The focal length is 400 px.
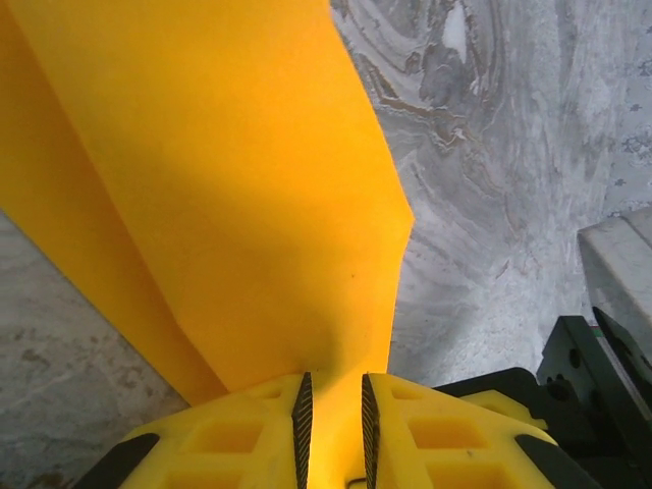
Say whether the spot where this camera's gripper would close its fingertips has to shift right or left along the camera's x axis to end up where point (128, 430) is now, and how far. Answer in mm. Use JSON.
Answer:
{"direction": "left", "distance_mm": 39}

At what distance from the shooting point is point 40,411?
0.201 ft

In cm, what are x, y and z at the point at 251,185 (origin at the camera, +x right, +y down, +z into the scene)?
(-1.6, -1.2, 7.9)

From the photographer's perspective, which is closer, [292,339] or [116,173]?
[116,173]

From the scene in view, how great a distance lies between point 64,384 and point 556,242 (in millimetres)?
396

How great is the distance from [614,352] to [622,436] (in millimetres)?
28

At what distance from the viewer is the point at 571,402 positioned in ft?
0.411

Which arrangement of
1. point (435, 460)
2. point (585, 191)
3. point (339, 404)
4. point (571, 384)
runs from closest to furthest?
point (435, 460) → point (339, 404) → point (571, 384) → point (585, 191)

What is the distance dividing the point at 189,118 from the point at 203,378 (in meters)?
0.051

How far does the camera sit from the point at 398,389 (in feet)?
0.262

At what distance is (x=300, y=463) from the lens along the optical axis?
0.073 metres

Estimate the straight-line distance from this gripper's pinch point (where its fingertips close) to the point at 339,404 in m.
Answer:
0.018

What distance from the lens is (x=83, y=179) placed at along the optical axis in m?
0.060

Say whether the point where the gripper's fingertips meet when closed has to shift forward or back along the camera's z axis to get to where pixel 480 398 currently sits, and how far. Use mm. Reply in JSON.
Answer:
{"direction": "forward", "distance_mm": 38}

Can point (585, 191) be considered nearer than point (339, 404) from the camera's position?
No

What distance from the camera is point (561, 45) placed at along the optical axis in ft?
0.853

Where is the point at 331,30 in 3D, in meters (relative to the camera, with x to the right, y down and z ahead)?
(0.000, -0.050, 0.092)

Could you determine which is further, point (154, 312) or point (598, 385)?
point (598, 385)

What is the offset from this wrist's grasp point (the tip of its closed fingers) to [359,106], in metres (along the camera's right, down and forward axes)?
(0.006, -0.071, 0.010)

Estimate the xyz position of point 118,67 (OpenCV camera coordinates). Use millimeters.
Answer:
(-32, -26, 59)

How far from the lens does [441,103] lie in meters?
0.145

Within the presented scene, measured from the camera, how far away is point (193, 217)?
2.81 inches

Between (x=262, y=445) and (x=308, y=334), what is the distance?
1.38 inches

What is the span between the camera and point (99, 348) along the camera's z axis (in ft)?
0.218

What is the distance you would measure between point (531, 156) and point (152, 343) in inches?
9.76

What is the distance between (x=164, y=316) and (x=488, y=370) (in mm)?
240

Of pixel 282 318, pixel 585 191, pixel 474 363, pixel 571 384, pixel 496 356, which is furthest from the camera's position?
pixel 585 191
